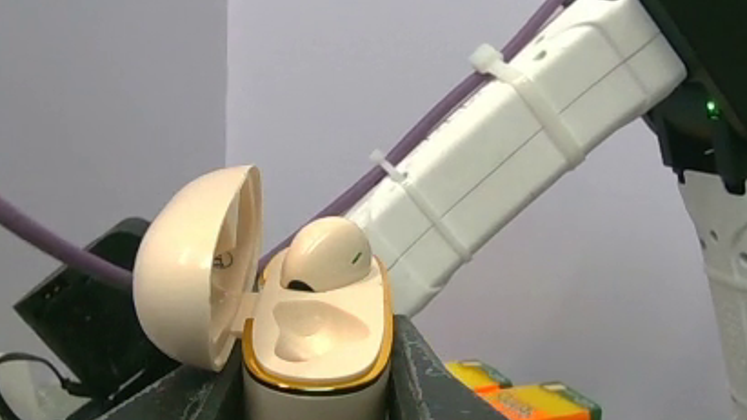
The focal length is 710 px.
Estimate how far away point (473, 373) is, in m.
0.75
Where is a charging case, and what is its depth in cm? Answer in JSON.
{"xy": [315, 348], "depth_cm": 10.8}
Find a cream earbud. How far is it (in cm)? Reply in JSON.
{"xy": [328, 257], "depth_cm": 12.2}
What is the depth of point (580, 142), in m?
0.33
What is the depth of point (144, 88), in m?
0.89
